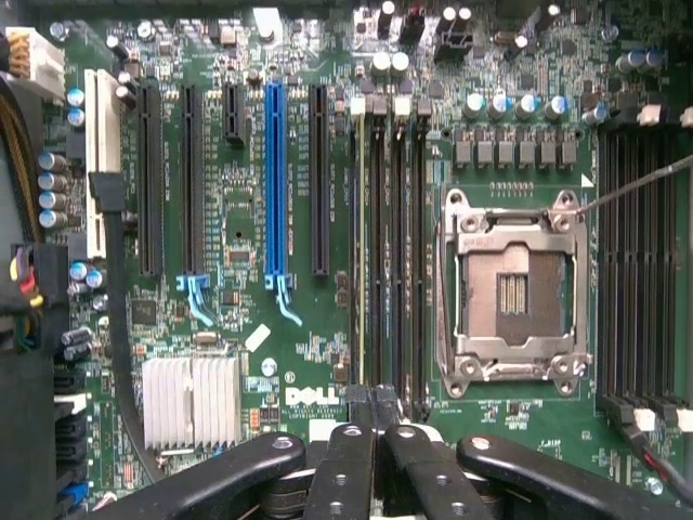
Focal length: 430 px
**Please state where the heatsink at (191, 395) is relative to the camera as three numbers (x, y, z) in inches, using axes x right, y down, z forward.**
(-2.9, 2.5, 8.1)

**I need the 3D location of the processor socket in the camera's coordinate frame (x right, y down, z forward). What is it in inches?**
(3.3, 0.7, 8.4)

